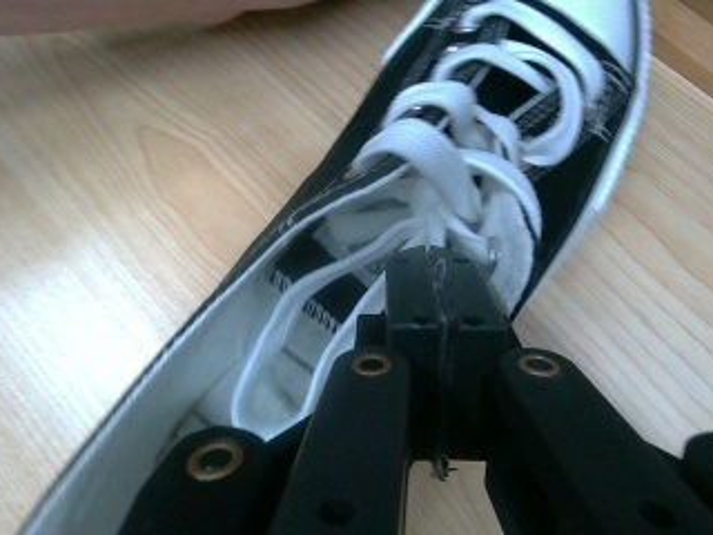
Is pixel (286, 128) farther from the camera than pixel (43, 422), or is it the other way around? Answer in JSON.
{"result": "pixel (286, 128)"}
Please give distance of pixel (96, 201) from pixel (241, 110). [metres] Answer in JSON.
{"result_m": 0.065}
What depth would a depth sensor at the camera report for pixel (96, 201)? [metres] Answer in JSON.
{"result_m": 0.186}
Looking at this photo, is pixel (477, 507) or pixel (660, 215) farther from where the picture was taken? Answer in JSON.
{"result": "pixel (660, 215)"}
